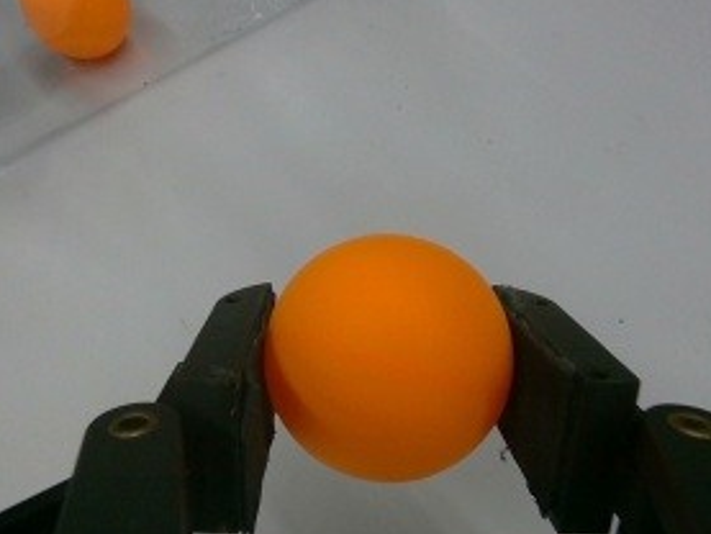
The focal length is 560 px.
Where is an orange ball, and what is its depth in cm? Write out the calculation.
Location: (78, 19)
Endpoints: (29, 24), (129, 24)
Size in the image = 129 - 29 = 100 px
Physical size ≈ 3.6 cm
Depth = focal length × physical size / size in the image = 560 × 3.6 / 100 = 20.2 cm
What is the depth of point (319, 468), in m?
0.151
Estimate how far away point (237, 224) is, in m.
0.189
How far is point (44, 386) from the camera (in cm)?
16.4
